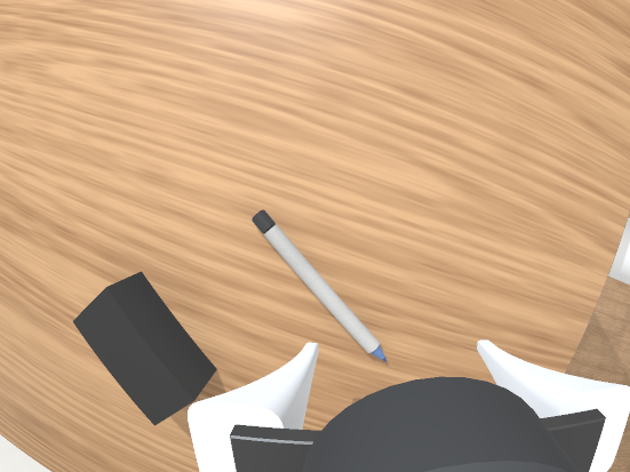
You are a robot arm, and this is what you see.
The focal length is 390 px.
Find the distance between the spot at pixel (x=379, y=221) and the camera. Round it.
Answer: ~0.21 m.
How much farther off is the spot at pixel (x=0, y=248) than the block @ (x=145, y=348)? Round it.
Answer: ~0.05 m.
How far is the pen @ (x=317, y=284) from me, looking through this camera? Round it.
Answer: ~0.21 m.
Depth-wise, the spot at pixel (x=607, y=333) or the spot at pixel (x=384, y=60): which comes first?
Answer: The spot at pixel (x=384, y=60).
